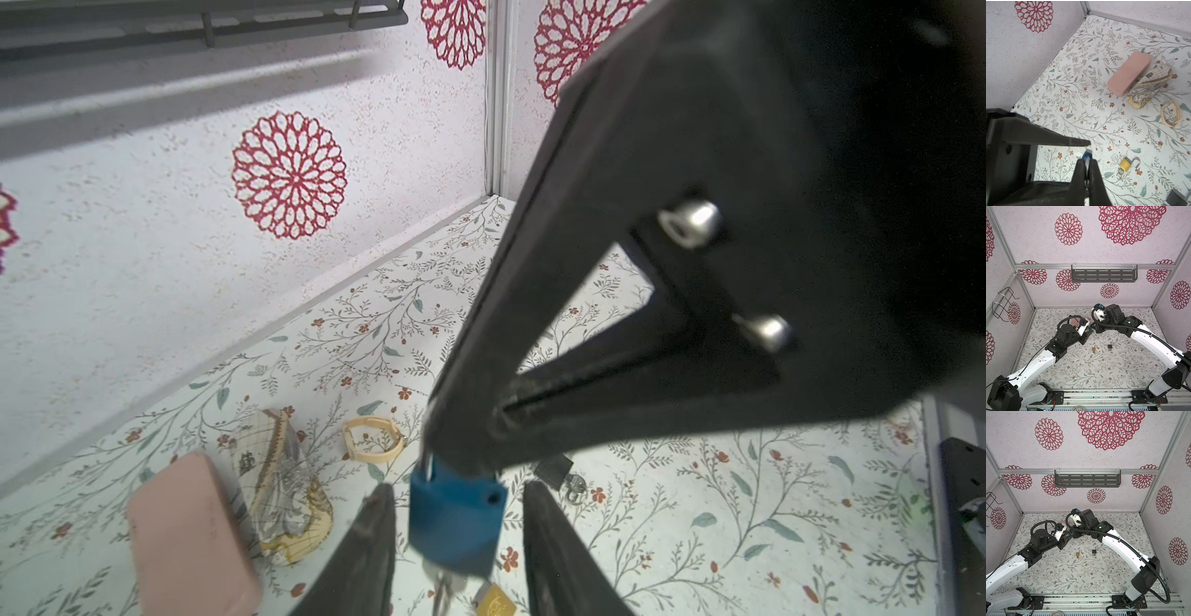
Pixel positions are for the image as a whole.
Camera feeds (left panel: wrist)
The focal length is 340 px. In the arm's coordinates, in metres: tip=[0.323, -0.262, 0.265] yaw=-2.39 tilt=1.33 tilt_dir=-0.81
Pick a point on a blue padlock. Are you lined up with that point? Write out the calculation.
Blue padlock: at (453, 519)
Where the gripper would land if lowered vertically: (461, 503)
Error right in the image ≈ -0.002 m
Error up in the image ≈ -0.006 m
Image right, in the arm's axes = (cos(yaw), sin(yaw)) = (cos(-2.39), sin(-2.39)) = (-0.731, -0.683)
Image up, in the arm's axes = (-sin(yaw), cos(yaw)) = (0.683, -0.731)
Move = error right × image right + error up × image up = -0.002 × (-0.731, -0.683) + (-0.006) × (0.683, -0.731) = (-0.003, 0.006) m
Goal = tip + move = (0.323, -0.262) + (-0.003, 0.006) = (0.320, -0.256) m
Distance to move = √((-0.003)² + 0.006²) = 0.007 m
Lined up (within 0.02 m)? 0.007 < 0.02, so yes
